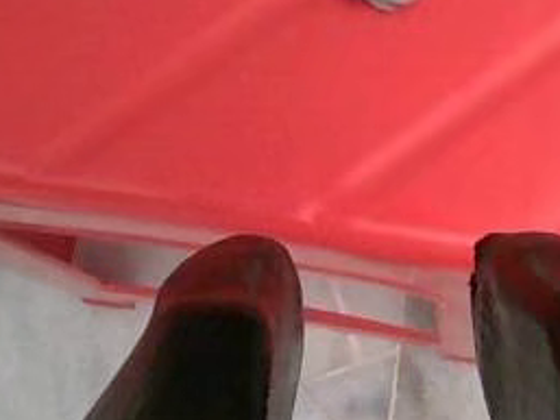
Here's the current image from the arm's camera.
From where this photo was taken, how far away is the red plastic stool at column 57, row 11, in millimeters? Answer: 222 mm.
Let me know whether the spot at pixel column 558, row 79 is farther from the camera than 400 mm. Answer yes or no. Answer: No.
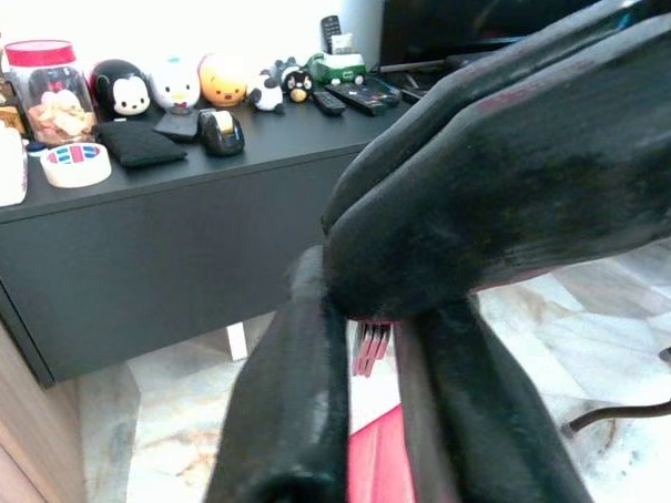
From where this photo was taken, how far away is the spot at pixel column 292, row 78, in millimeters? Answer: 1012 mm.
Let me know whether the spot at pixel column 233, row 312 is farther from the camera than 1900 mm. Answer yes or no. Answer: No.
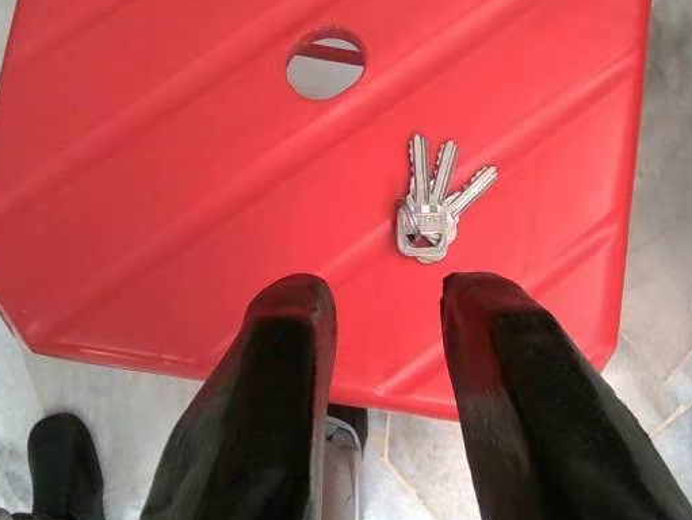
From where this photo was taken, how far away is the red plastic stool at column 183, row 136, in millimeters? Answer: 220 mm.
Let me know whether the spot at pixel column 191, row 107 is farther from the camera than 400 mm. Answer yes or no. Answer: No.
